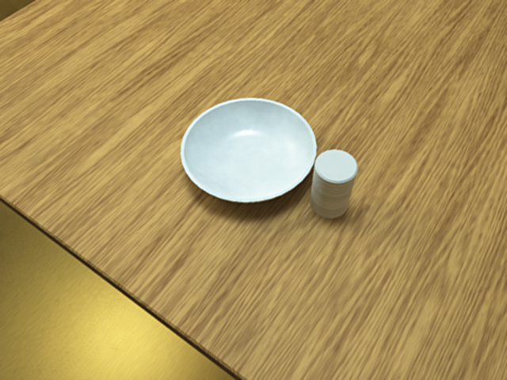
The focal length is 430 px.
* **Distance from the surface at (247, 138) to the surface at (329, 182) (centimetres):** 13.5 cm
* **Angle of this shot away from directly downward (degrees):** 35°
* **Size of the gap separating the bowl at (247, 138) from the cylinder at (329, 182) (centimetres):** 0.7 cm
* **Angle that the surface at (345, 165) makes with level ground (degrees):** 0°
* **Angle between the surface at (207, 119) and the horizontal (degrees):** 59°
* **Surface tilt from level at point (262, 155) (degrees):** 0°
